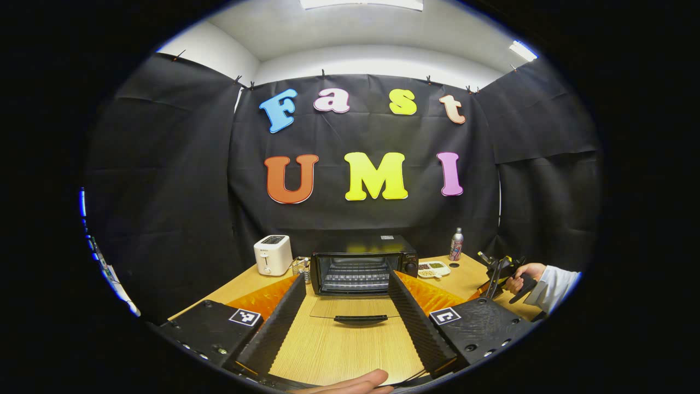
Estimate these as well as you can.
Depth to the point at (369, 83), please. 87.3 cm.
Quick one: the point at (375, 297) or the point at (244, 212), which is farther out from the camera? The point at (244, 212).
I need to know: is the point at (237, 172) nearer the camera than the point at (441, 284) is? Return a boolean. False
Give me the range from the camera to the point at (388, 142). 89.1 cm.
